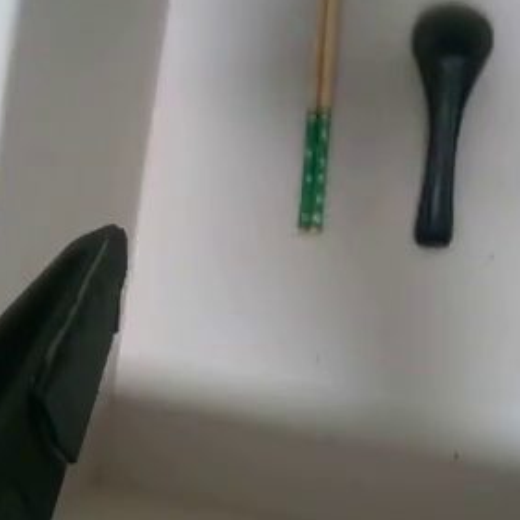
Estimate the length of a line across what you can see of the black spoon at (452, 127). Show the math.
True size ~ 13.9 cm
Endpoints: (452, 4), (452, 234)
Apparent size = 234 - 4 = 230 px
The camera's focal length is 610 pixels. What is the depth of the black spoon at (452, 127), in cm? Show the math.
Depth = focal length * true size / apparent size = 610 * 13.9 / 230 = 36.9 cm
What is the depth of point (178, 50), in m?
0.39
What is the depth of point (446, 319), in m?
0.36
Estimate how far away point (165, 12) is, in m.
0.38
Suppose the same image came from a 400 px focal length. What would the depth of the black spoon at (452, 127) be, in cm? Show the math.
Depth = focal length * true size / apparent size = 400 * 13.9 / 230 = 24.2 cm
